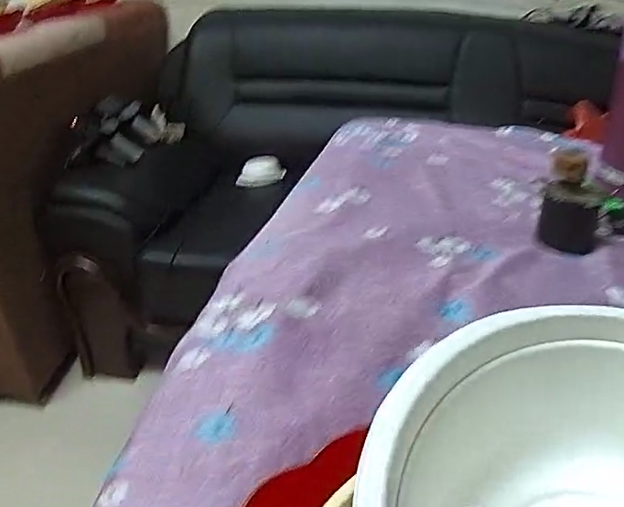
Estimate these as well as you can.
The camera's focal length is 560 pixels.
<question>Which of pixel (274, 320) and pixel (120, 287) is at the greater distance from the camera?</question>
<answer>pixel (120, 287)</answer>
<question>How far does the camera sit from pixel (436, 264)?</question>
<answer>about 0.454 m</answer>
<question>depth check: pixel (387, 109) vs pixel (411, 160), which is farther</question>
<answer>pixel (387, 109)</answer>
<question>What distance separates pixel (319, 317) from pixel (387, 109)?</question>
<answer>about 1.271 m</answer>
<question>So how far away from us is pixel (176, 392) in this picture?</question>
<answer>about 0.329 m</answer>
